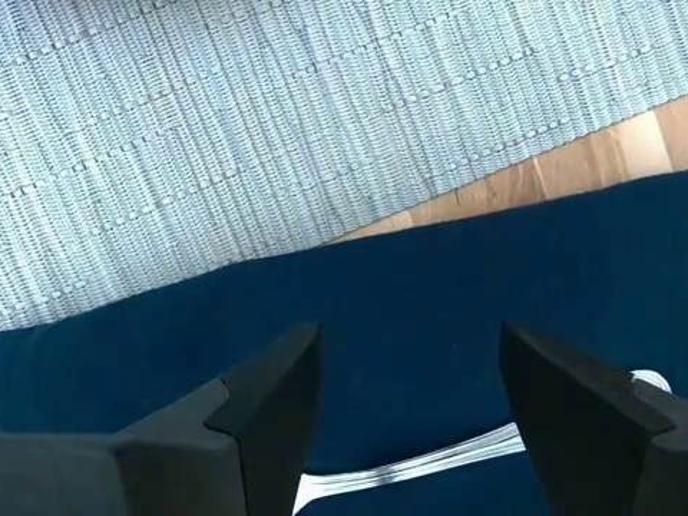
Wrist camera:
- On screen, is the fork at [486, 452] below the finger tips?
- yes
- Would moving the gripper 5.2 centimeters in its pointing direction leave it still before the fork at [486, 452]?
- no
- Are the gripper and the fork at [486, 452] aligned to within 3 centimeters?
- no
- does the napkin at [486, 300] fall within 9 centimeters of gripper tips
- yes
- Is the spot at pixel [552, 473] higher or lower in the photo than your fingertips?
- lower
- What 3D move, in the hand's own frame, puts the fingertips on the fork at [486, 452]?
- right by 2.7 centimeters, down by 5.4 centimeters and forward by 2.4 centimeters
